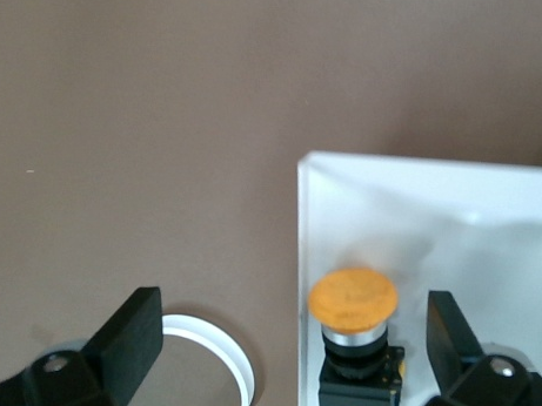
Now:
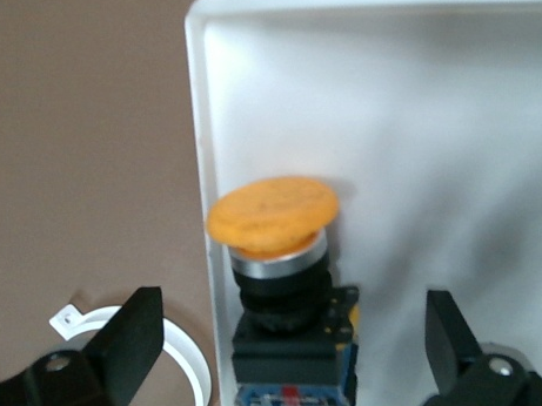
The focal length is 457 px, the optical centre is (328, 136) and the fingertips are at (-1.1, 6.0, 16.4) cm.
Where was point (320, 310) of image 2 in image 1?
[380, 367]
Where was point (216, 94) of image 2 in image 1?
[314, 209]
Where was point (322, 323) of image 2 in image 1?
[381, 375]
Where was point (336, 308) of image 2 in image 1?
[389, 363]
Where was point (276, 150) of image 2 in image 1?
[353, 244]
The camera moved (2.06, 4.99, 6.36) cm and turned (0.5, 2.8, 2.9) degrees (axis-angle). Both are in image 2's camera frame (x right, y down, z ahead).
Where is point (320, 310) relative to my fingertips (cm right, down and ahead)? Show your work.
Same point in image 1: (380, 367)
Lens distortion: small
Without the rotation = (380, 367) rotated by (-0.5, -2.8, -2.9) degrees = (369, 368)
Parallax in y = 368 - 310 = 58 px
Pixels from centre = 368 - 136 = 232 px
Depth = (focal length * move down - pixels from centre * move ahead) / parallax = (457 * 4.99 - 232 * 6.36) / 58 = (2280.43 - 1475.52) / 58 = 804.91 / 58 = 13.9 cm
Right of the camera = (x - centre x) * depth / focal length = (320 - 328) * 13.9 / 457 = -0.2 cm
Down from the camera = (y - centre y) * depth / focal length = (310 - 136) * 13.9 / 457 = 5.3 cm
Offset = (right, down, depth) - fingertips = (-0.2, 5.3, 13.9) - (-1.1, 6.0, 16.4) = (0.9, -0.7, -2.5) cm
If I closed now, would that point be between the fingertips? yes
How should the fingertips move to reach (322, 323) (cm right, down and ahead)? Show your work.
Same point in image 1: (381, 375)
Lens distortion: small
Without the rotation = (381, 375) rotated by (-0.5, -2.8, -2.9) degrees = (371, 376)
Parallax in y = 376 - 323 = 53 px
Pixels from centre = 376 - 136 = 240 px
Depth = (focal length * move down - pixels from centre * move ahead) / parallax = (457 * 4.99 - 240 * 6.36) / 53 = (2280.43 - 1526.4) / 53 = 754.03 / 53 = 14.2 cm
Right of the camera = (x - centre x) * depth / focal length = (322 - 328) * 14.2 / 457 = -0.2 cm
Down from the camera = (y - centre y) * depth / focal length = (323 - 136) * 14.2 / 457 = 5.8 cm
Offset = (right, down, depth) - fingertips = (-0.2, 5.8, 14.2) - (-1.1, 6.0, 16.4) = (0.9, -0.2, -2.2) cm
If I closed now, would that point be between the fingertips? yes
